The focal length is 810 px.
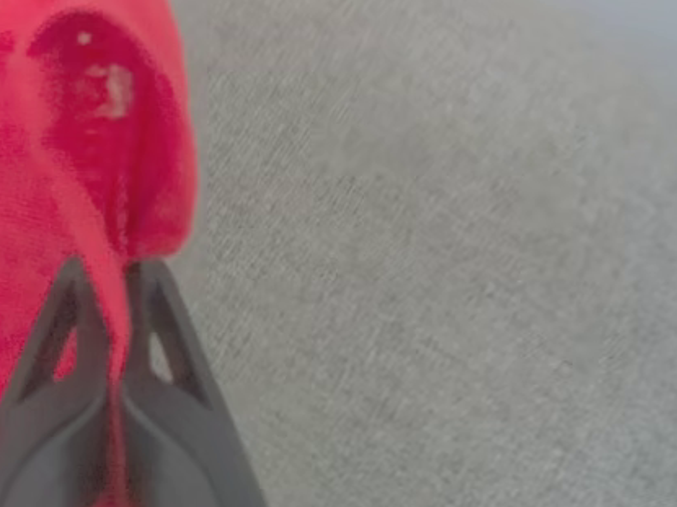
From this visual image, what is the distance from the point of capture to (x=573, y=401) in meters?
0.253

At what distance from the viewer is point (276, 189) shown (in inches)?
9.11

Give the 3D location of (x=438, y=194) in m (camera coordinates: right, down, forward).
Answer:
(0.028, -0.017, 0.250)

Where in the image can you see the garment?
[103, 90]

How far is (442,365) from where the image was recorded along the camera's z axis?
0.790 ft

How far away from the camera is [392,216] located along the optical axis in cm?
24.3

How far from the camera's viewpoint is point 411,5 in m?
0.261

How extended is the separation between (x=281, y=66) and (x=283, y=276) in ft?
0.204

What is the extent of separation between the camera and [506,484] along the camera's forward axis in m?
0.242

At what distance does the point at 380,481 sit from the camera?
0.229 metres

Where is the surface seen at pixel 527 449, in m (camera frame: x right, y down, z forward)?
(0.047, 0.051, 0.246)

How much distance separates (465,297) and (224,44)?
0.098 meters

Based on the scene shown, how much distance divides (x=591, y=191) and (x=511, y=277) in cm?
4.0

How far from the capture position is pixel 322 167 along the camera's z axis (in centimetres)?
23.8
